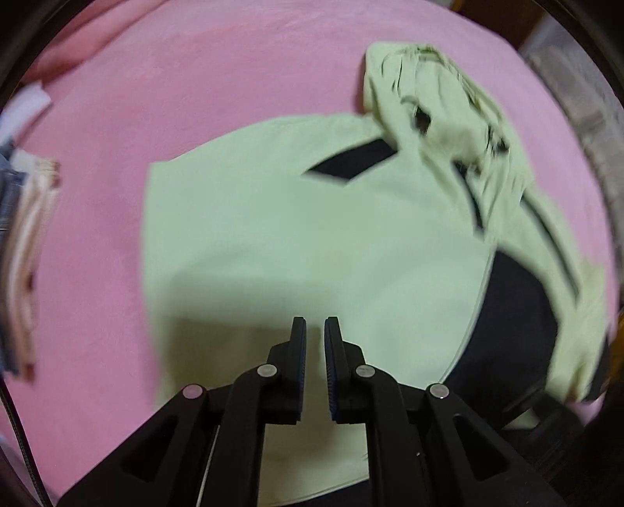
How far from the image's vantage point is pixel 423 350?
6.70 inches

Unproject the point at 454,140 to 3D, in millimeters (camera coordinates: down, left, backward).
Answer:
(-138, -161, -208)

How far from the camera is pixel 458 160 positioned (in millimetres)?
208

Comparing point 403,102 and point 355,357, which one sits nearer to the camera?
point 355,357

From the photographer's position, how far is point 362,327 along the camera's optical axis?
17.1cm

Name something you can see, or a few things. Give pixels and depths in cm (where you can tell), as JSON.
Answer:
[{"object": "light green jacket", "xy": [272, 242]}, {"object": "pink bed cover", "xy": [194, 78], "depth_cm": 22.1}]

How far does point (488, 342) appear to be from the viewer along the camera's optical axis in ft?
0.540

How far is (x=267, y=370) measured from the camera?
7.8 centimetres

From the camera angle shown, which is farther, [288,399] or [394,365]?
[394,365]

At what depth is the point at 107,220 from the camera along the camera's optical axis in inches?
6.83

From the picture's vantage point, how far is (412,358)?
16.8 centimetres

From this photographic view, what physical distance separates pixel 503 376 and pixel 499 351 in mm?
23

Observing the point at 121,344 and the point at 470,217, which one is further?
the point at 470,217

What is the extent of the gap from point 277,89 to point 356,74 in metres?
0.108

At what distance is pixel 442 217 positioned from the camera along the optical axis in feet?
0.628

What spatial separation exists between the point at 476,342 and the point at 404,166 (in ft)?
0.573

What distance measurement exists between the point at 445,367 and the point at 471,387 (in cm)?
3.5

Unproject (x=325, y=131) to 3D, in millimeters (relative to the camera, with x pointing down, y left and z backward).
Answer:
(-126, -14, -204)
